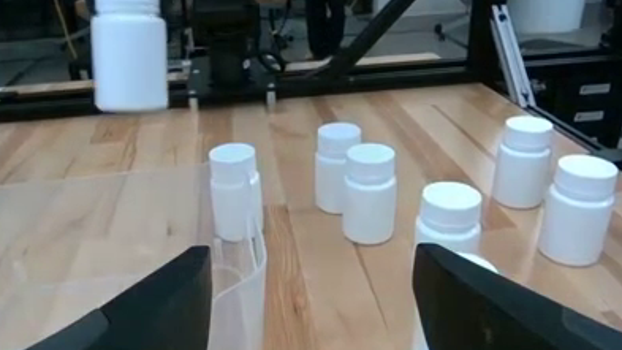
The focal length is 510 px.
The sideways correction needed to align the end effector with the bottle seen at (x=578, y=200) is 7.6 inches to the right.
